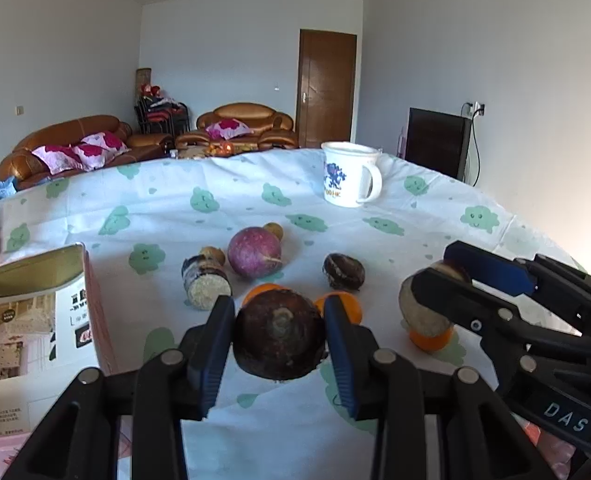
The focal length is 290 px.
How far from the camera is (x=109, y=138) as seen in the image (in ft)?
7.967

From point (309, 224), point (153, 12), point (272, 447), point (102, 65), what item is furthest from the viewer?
point (153, 12)

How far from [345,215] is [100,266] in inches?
13.79

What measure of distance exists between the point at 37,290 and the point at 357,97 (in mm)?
4568

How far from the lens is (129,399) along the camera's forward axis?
0.196 ft

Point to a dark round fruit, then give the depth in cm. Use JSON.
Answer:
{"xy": [280, 334], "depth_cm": 10.5}

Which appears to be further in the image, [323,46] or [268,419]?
[323,46]

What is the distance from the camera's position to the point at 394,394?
0.063 metres

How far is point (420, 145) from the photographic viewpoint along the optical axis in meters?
1.768

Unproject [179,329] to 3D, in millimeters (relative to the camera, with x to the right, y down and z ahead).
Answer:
(-92, 72, 206)

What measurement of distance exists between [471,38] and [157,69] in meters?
4.308

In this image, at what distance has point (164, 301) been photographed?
233mm

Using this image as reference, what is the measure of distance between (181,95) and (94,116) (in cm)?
160.6

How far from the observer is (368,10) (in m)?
3.024

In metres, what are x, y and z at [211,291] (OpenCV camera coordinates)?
(-0.069, 0.043, 0.226)

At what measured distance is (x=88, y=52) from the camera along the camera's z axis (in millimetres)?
2235

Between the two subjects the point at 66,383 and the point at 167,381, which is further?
the point at 66,383

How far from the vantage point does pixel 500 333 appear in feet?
0.273
